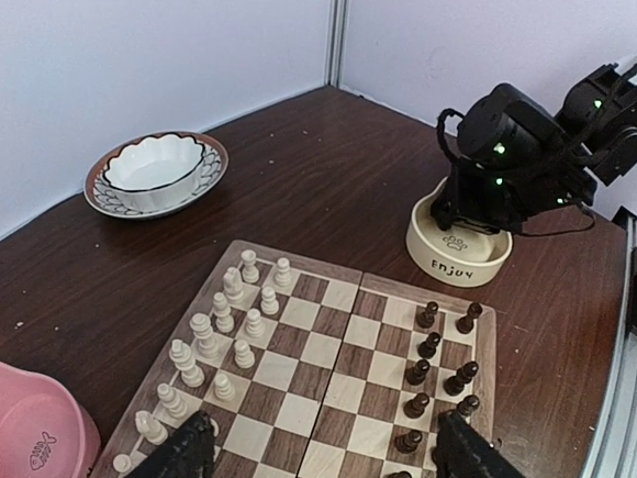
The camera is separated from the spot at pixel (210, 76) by 0.595 m.
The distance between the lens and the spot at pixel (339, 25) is 0.756 m.
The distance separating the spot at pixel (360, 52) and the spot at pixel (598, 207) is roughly 0.615 m.
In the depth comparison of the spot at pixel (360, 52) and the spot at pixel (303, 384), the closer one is the spot at pixel (303, 384).
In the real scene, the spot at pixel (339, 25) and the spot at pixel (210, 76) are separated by 0.354 m, point to point.
